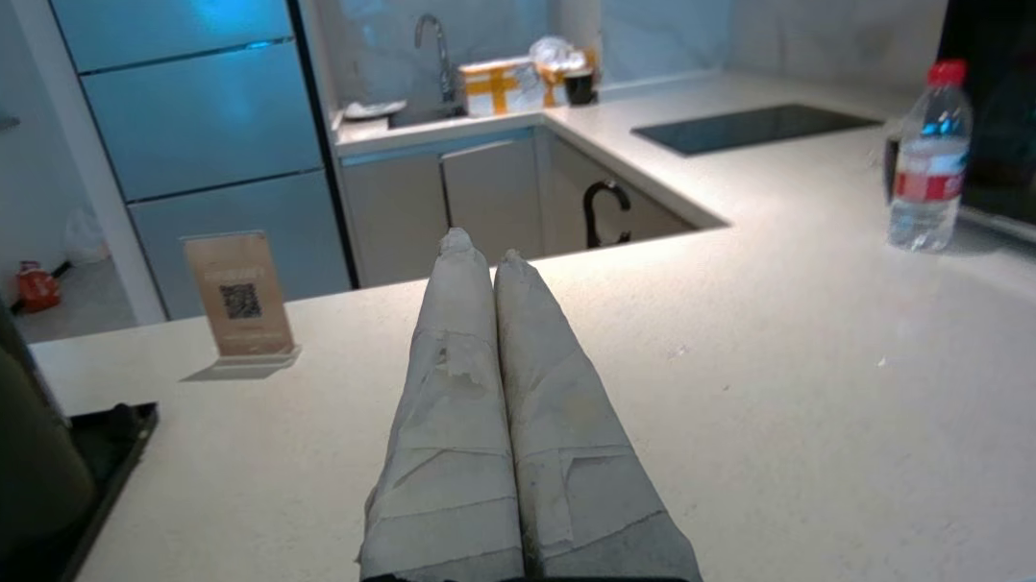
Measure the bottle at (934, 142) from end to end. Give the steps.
Actual span ≈ 21.3 cm
Edges: (917, 251), (948, 59)
Span in the image = √((948 - 917)² + (251 - 59)²) = 194 px
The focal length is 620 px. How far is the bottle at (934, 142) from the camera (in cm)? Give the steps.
Depth = focal length × actual span / span in the image = 620 × 21.3 / 194 = 68.1 cm
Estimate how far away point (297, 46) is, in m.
1.755
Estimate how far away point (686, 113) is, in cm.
156.7
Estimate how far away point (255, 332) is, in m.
0.719
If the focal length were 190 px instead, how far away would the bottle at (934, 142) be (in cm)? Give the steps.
Depth = focal length × actual span / span in the image = 190 × 21.3 / 194 = 20.9 cm
